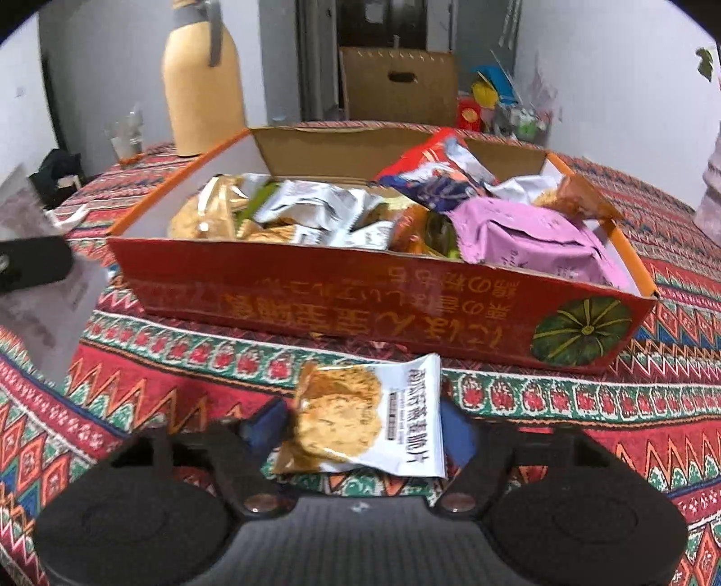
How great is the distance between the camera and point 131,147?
1.560 feet

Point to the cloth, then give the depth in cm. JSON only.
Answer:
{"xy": [135, 383], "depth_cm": 17.3}

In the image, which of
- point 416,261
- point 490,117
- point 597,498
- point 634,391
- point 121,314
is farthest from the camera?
point 490,117

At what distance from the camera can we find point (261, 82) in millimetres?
2052

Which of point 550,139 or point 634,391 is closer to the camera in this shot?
point 634,391

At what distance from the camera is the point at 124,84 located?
192.6cm

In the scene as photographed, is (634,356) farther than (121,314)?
No

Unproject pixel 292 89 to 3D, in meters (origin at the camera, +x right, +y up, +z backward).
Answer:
(-0.672, 2.289, -2.607)

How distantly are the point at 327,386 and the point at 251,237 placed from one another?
0.334ft

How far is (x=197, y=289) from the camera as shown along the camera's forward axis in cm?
17.9

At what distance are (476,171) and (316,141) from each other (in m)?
0.193

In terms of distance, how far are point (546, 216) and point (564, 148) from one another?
5.654ft

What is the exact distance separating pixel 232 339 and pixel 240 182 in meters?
0.123

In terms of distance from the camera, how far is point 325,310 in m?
0.173

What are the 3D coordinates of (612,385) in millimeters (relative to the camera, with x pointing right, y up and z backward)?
(162, -39, -169)

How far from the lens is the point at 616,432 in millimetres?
148

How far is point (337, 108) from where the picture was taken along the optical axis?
3.966 metres

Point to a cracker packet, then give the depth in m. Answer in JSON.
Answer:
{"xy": [361, 424], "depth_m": 0.132}

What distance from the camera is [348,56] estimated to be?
823mm
